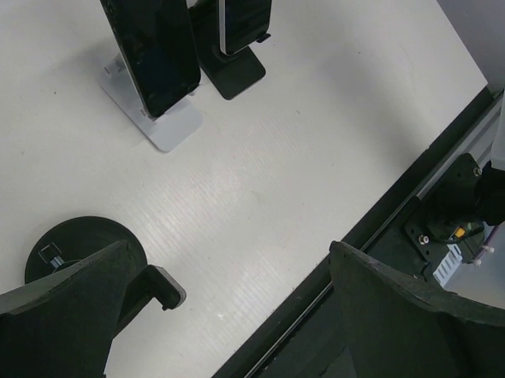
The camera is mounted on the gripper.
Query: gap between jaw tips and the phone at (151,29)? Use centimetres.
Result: I estimate 21.4 centimetres.
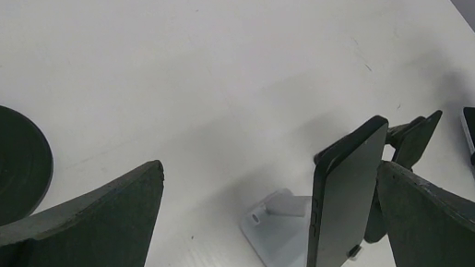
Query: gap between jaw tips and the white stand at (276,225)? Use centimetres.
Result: I estimate 21.7 centimetres.
